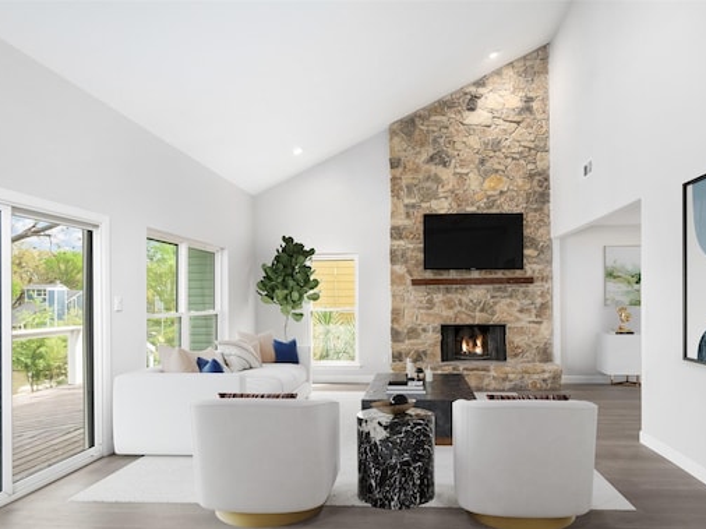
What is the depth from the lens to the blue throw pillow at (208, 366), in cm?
453.9
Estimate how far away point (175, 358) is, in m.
4.574
